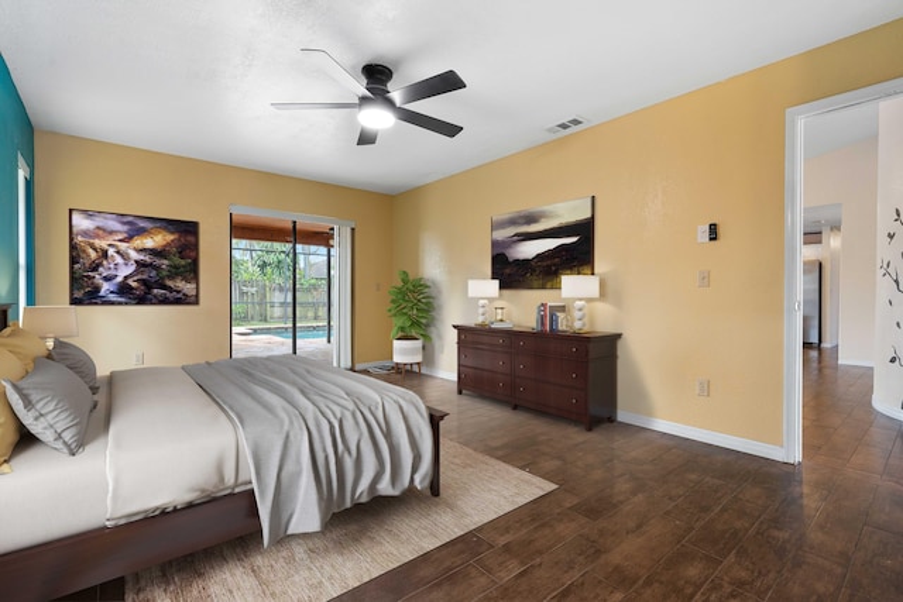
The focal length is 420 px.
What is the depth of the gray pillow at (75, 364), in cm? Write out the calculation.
Opposite edges: (50, 349), (98, 389)
Real size ≈ 39.4 cm
Size in pixels = √((98 − 50)² + (389 − 349)²) = 62 px
Distance = focal length × real size ÷ size in pixels = 420 × 39.4 ÷ 62 = 266.9 cm
